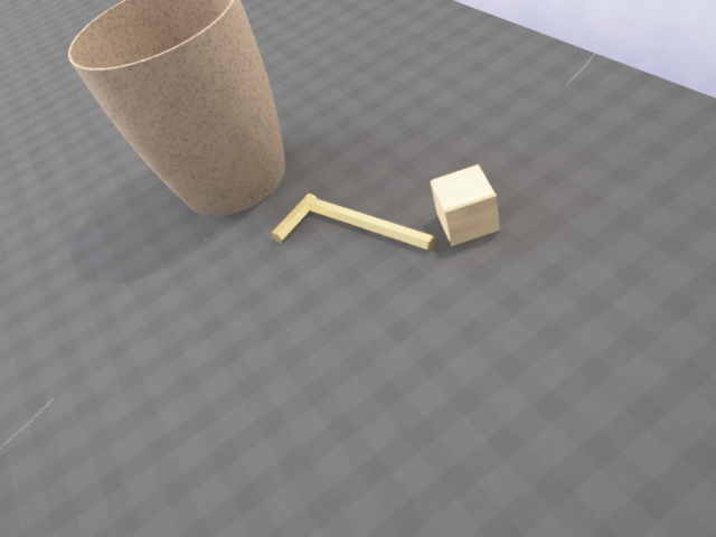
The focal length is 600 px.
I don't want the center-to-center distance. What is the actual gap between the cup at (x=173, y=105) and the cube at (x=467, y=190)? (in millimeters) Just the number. 96
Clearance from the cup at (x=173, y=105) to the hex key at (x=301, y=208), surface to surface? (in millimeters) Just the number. 27
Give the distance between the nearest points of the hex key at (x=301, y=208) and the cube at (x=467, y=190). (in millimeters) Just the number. 6
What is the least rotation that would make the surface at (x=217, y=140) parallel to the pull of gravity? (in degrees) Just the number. 6
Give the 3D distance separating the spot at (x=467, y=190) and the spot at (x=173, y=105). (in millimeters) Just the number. 141
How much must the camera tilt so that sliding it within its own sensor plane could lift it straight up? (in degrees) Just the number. 46
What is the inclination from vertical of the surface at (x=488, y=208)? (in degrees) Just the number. 0
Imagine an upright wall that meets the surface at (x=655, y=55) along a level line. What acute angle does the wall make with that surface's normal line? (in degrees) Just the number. 90
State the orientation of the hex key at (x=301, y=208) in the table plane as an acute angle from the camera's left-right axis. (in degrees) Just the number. 36
